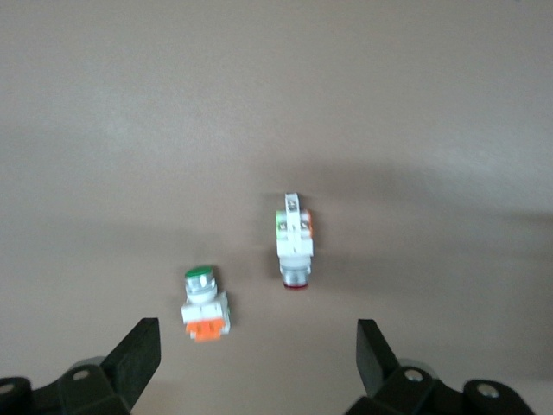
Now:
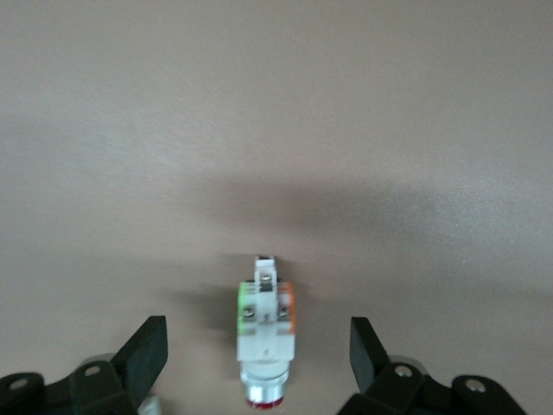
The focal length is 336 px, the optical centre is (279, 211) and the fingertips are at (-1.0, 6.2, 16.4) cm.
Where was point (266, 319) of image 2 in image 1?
[294, 229]
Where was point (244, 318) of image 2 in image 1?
[280, 229]
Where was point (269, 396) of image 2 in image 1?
[298, 280]
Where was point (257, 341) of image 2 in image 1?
[289, 243]
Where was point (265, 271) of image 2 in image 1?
[291, 200]
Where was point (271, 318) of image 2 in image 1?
[297, 228]
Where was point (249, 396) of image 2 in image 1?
[285, 281]
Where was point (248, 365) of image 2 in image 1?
[284, 259]
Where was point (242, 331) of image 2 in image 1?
[279, 237]
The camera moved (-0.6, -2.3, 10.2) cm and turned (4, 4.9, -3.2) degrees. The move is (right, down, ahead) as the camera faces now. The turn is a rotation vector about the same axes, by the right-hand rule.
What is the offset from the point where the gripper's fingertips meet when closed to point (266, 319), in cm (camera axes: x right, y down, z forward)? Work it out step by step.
Match in image 1: (294, 229)
Lens distortion: small
Without the rotation = (294, 229) rotated by (-4, -4.9, 3.2) degrees = (264, 253)
Disparity in y = 253 - 319 = -66 px
Pixels from centre = 253 - 211 = 42 px
Depth = (focal length × move down - pixels from centre × move ahead) / disparity = (336 × (-2.3) - 42 × 10.2) / (-66) = (-772.8 - 428.4) / (-66) = -1201.2 / (-66) = 18.2 cm
Right of the camera = (x - centre x) × depth / focal length = (266 - 279) × 18.2 / 336 = -0.7 cm
Down from the camera = (y - centre y) × depth / focal length = (319 - 211) × 18.2 / 336 = 5.8 cm
Offset = (right, down, depth) - fingertips = (-0.7, 5.8, 18.2) - (-1.0, 6.2, 16.4) = (0.3, -0.4, 1.8) cm
Between the fingers? no
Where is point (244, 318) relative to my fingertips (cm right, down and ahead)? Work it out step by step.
Match in image 1: (280, 229)
Lens distortion: small
Without the rotation = (280, 229) rotated by (-4, -4.9, 3.2) degrees = (249, 252)
Disparity in y = 252 - 318 = -66 px
Pixels from centre = 252 - 211 = 41 px
Depth = (focal length × move down - pixels from centre × move ahead) / disparity = (336 × (-2.3) - 41 × 10.2) / (-66) = (-772.8 - 418.2) / (-66) = -1191 / (-66) = 18.0 cm
Right of the camera = (x - centre x) × depth / focal length = (244 - 279) × 18.0 / 336 = -1.9 cm
Down from the camera = (y - centre y) × depth / focal length = (318 - 211) × 18.0 / 336 = 5.7 cm
Offset = (right, down, depth) - fingertips = (-1.9, 5.7, 18.0) - (-1.0, 6.2, 16.4) = (-0.9, -0.5, 1.6) cm
Between the fingers? no
